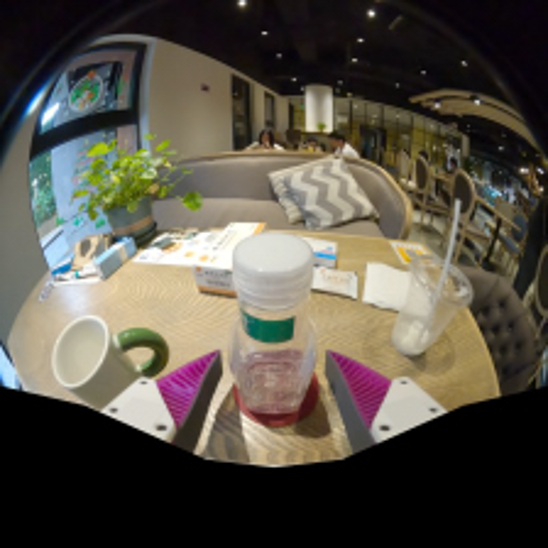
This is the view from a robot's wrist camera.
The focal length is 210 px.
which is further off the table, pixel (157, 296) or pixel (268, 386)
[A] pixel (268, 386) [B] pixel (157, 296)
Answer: A
